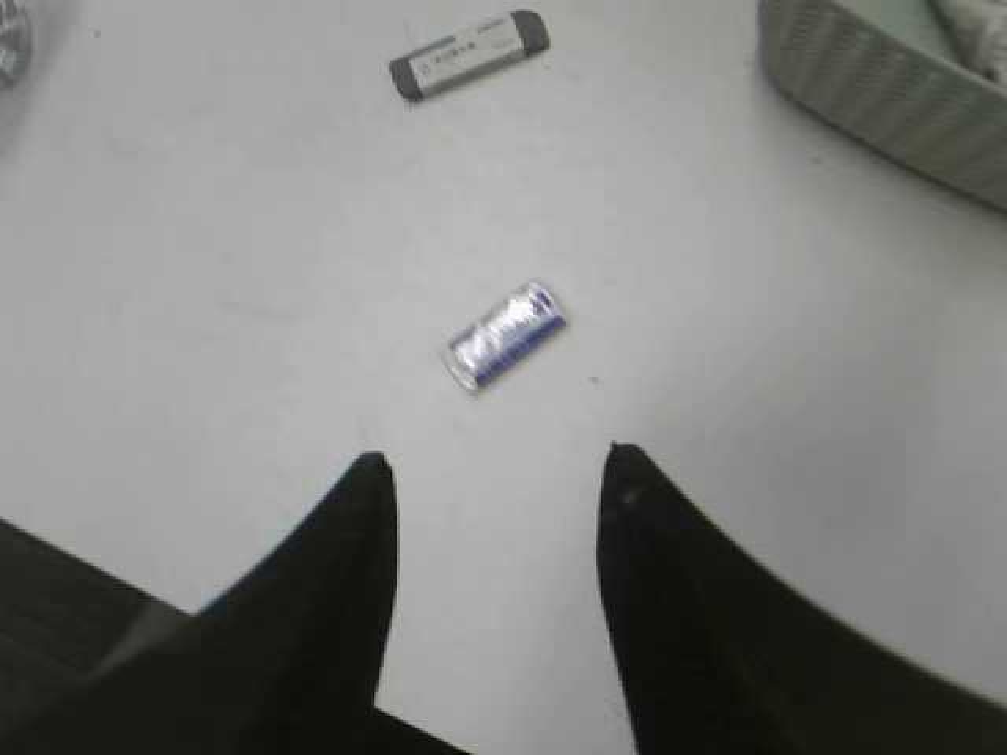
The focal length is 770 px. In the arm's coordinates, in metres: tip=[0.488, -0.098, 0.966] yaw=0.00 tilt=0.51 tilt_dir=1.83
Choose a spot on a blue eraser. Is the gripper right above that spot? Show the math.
Blue eraser: at (504, 334)
Going straight down, the gripper lands at: (555, 442)
Error right in the picture ≈ -0.020 m
Error up in the picture ≈ 0.043 m
Picture right, in the arm's axes = (cos(yaw), sin(yaw)) = (cos(0.00), sin(0.00)) = (1.000, 0.000)
Picture up, in the arm's axes = (-sin(yaw), cos(yaw)) = (0.000, 1.000)
Move = error right × picture right + error up × picture up = -0.020 × (1.000, 0.000) + 0.043 × (0.000, 1.000) = (-0.020, 0.043) m
Target = tip + move = (0.488, -0.098) + (-0.020, 0.043) = (0.468, -0.055) m
Length of the move = √((-0.020)² + 0.043²) = 0.047 m
Lined up (within 0.02 m)? 0.047 ≥ 0.02, so no
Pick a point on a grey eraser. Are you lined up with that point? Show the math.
Grey eraser: at (469, 52)
Going straight down, the gripper lands at: (555, 442)
Error right in the picture ≈ -0.032 m
Error up in the picture ≈ 0.155 m
Picture right, in the arm's axes = (cos(yaw), sin(yaw)) = (cos(0.00), sin(0.00)) = (1.000, 0.000)
Picture up, in the arm's axes = (-sin(yaw), cos(yaw)) = (0.000, 1.000)
Move = error right × picture right + error up × picture up = -0.032 × (1.000, 0.000) + 0.155 × (0.000, 1.000) = (-0.032, 0.155) m
Target = tip + move = (0.488, -0.098) + (-0.032, 0.155) = (0.456, 0.057) m
Length of the move = √((-0.032)² + 0.155²) = 0.158 m
Lined up (within 0.02 m)? 0.158 ≥ 0.02, so no
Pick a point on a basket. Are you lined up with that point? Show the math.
Basket: at (881, 81)
Going straight down, the gripper lands at: (555, 442)
Error right in the picture ≈ 0.102 m
Error up in the picture ≈ 0.112 m
Picture right, in the arm's axes = (cos(yaw), sin(yaw)) = (cos(0.00), sin(0.00)) = (1.000, 0.000)
Picture up, in the arm's axes = (-sin(yaw), cos(yaw)) = (0.000, 1.000)
Move = error right × picture right + error up × picture up = 0.102 × (1.000, 0.000) + 0.112 × (0.000, 1.000) = (0.102, 0.112) m
Target = tip + move = (0.488, -0.098) + (0.102, 0.112) = (0.590, 0.014) m
Length of the move = √(0.102² + 0.112²) = 0.151 m
Lined up (within 0.02 m)? 0.151 ≥ 0.02, so no
